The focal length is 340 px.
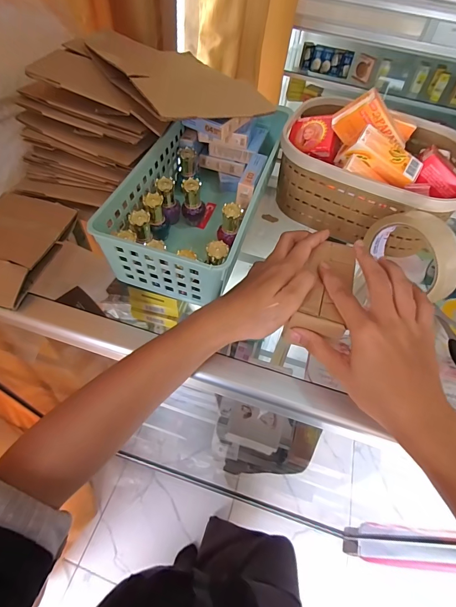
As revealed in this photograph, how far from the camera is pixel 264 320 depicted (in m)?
0.288

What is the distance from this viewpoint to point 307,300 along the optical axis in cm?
31.1

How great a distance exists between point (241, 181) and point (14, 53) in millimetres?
430

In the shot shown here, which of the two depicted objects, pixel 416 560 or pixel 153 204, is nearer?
pixel 153 204

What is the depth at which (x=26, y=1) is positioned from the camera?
45.6cm

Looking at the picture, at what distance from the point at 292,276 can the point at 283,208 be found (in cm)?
16.5

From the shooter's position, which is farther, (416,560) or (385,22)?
(385,22)

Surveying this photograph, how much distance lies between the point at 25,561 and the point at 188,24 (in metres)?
1.074

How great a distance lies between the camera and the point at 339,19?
53.06 inches

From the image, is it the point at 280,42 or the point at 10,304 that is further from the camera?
the point at 280,42

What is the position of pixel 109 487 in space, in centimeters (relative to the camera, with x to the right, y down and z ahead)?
(-40.2, 61.9, 119.4)

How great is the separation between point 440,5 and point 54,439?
1.781m

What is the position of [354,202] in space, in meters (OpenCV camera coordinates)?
(0.142, -0.115, 0.369)

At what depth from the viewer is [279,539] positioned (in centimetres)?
77.6

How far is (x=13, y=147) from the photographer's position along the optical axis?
0.405m

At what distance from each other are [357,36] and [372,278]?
160.7 cm

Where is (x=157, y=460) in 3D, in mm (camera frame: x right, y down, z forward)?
(-253, 554, 1248)

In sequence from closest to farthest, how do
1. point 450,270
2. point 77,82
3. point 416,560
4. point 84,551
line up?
point 450,270, point 77,82, point 416,560, point 84,551

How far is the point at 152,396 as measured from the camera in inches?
11.75

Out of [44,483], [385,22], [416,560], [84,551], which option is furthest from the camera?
[385,22]

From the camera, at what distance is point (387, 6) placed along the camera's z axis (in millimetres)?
1251

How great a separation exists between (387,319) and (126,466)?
3.937 feet

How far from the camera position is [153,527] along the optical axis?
1.134 meters
